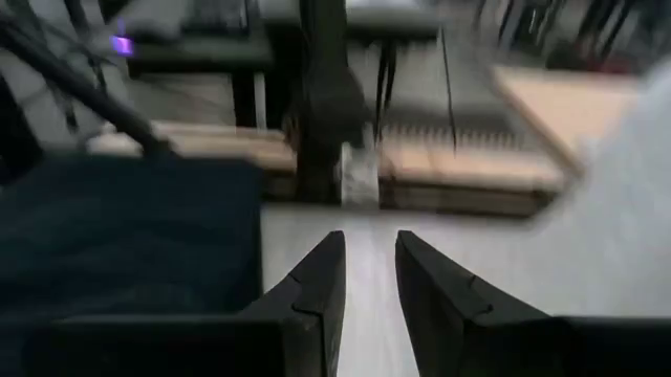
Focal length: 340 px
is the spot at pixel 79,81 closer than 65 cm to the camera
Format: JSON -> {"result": true}
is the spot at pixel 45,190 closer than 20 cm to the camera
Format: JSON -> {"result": false}
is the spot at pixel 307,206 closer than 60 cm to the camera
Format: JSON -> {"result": true}
